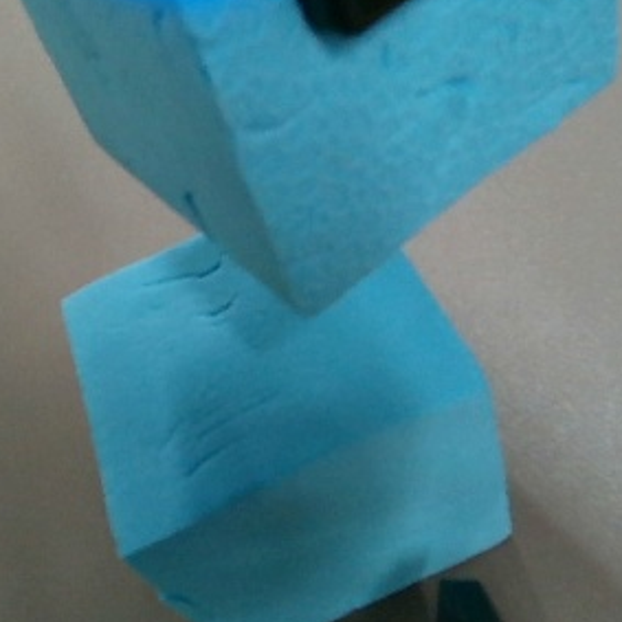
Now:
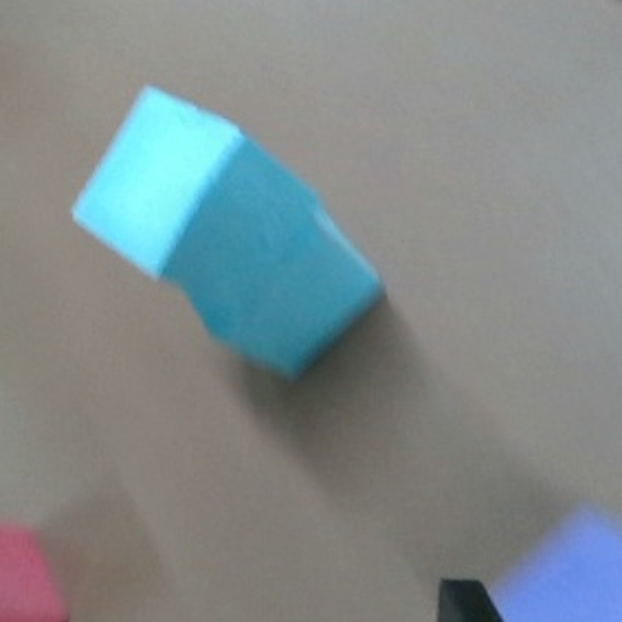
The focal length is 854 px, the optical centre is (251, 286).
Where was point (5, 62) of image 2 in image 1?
out of view
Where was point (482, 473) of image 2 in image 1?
out of view
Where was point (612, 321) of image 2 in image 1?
out of view
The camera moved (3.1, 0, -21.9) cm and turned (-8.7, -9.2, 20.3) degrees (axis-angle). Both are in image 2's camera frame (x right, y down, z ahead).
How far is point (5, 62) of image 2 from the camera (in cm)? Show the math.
Same point in image 1: out of view, so can't triangulate
Depth ≈ 64.1 cm
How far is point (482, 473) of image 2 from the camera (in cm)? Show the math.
Same point in image 1: out of view, so can't triangulate
Depth ≈ 32.9 cm
